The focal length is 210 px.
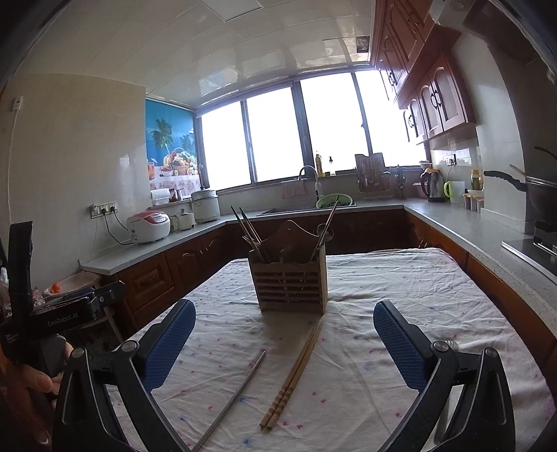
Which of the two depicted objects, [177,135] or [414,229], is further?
[177,135]

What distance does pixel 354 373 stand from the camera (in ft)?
0.809

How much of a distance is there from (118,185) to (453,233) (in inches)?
81.19

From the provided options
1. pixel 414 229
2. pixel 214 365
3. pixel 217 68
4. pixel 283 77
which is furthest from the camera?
pixel 283 77

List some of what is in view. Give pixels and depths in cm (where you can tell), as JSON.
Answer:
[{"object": "table", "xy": [435, 289], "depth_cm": 39.0}, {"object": "slatted wooden utensil holder", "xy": [291, 280], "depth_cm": 41.5}, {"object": "kettle", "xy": [432, 186], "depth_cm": 126.0}, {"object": "metal chopstick", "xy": [233, 400], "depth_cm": 22.3}, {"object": "sink", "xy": [306, 209]}]

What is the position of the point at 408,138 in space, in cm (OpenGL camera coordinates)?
(117.6, 93.8, -159.5)

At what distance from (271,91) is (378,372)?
8.660 feet

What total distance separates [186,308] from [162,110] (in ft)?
8.436

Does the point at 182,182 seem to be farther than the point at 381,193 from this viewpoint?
Yes

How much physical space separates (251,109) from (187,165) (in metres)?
1.017

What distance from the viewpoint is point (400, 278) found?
1.583 feet

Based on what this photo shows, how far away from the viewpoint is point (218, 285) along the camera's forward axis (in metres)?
0.624

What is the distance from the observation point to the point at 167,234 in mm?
1387

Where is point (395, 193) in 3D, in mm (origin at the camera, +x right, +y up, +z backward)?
(977, 393, -1654)

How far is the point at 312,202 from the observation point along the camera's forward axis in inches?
80.08

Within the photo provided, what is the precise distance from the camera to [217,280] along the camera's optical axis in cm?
66.5

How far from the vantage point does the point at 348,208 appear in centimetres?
145.3

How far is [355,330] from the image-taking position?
0.343m
